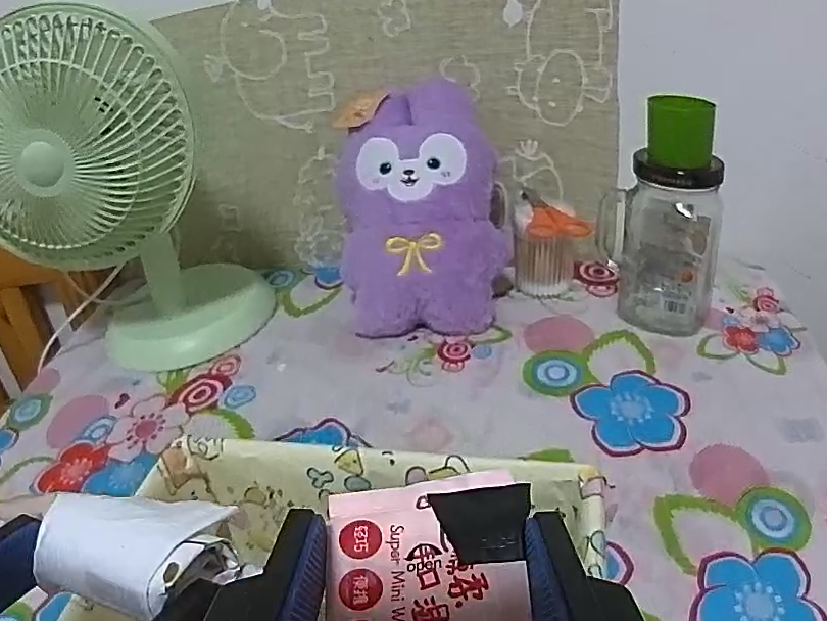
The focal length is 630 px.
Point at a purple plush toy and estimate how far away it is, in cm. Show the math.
Pixel: (425, 254)
Opposite edges: (345, 214), (490, 204)
Size in the image = √((490 − 345)² + (214 − 204)²) = 145 px
Physical size ≈ 11.8 cm
Distance = focal length × physical size ÷ size in the image = 630 × 11.8 ÷ 145 = 51.3 cm
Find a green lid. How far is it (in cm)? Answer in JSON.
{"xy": [680, 121], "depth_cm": 39.4}
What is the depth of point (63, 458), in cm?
42.5
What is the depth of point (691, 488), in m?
0.35
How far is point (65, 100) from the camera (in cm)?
33.9
